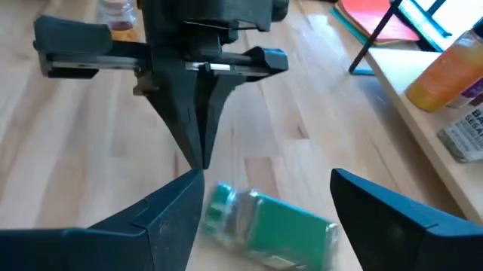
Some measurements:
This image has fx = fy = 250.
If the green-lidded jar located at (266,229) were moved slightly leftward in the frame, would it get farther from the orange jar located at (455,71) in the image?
yes
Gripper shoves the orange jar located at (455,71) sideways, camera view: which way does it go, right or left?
right
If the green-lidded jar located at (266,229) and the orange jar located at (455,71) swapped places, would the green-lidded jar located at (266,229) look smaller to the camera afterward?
yes
